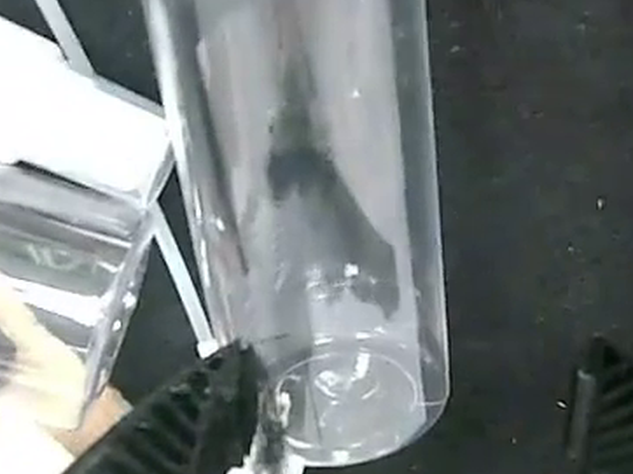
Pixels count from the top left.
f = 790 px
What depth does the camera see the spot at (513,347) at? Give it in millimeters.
The depth is 169 mm.

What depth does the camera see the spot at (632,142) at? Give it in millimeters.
The depth is 151 mm.

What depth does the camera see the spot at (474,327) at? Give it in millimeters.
The depth is 167 mm.

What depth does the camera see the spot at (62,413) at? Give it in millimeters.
The depth is 154 mm.

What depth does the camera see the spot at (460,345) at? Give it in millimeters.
The depth is 169 mm.

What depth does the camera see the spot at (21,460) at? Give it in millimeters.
The depth is 143 mm.

